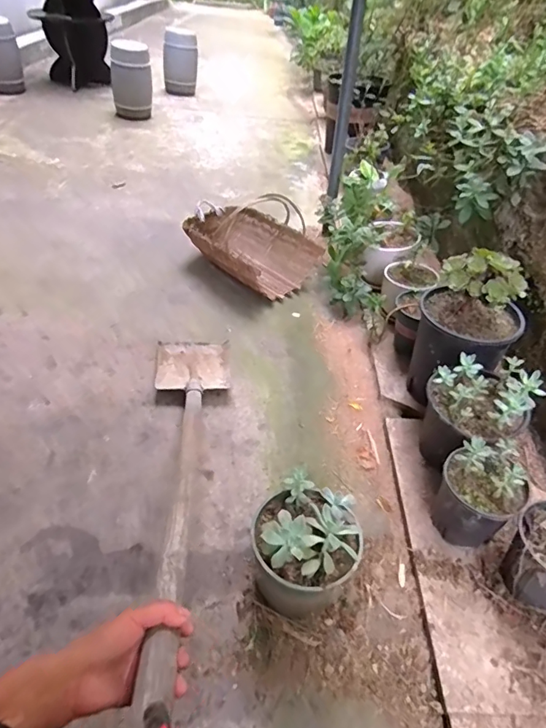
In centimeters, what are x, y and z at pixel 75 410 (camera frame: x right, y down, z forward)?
(-51.1, 12.1, 118.9)

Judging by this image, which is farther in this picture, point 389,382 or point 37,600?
point 389,382

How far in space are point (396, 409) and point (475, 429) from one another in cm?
29.3

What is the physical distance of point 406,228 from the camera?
1658mm

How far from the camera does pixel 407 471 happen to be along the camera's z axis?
3.545 ft

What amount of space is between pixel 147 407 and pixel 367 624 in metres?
0.723

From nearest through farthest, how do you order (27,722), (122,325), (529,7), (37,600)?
1. (27,722)
2. (37,600)
3. (122,325)
4. (529,7)

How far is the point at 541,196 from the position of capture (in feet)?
4.105

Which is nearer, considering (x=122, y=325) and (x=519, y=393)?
(x=519, y=393)

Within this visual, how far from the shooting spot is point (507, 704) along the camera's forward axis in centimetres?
75.4

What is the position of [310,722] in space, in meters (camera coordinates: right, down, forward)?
(0.060, 0.579, 0.743)

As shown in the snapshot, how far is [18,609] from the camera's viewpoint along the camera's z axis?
2.659ft

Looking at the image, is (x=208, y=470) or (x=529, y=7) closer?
(x=208, y=470)

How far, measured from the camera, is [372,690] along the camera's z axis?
78.1cm

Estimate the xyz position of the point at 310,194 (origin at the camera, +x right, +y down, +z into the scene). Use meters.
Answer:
(0.201, -0.920, 2.496)

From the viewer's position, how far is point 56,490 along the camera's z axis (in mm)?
1036

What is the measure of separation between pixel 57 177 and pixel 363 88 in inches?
66.00

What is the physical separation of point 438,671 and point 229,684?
1.176 ft

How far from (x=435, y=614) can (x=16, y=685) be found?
0.740 meters

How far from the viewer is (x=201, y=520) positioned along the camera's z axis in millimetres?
967

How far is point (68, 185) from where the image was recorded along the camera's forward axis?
2.436 meters

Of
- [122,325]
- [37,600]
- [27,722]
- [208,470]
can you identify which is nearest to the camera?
[27,722]

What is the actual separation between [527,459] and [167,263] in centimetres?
138.7
